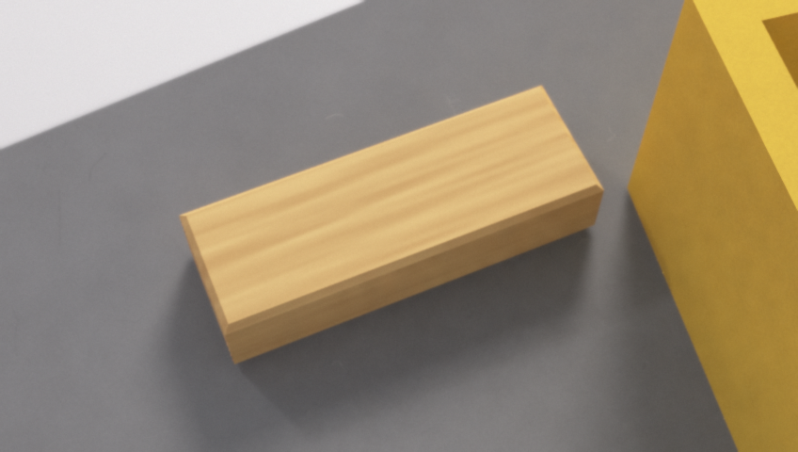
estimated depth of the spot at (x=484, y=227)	274 millimetres
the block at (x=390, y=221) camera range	275 millimetres
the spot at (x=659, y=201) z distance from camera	281 millimetres
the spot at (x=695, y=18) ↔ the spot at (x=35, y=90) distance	930 millimetres
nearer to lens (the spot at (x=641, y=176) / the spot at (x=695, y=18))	the spot at (x=695, y=18)
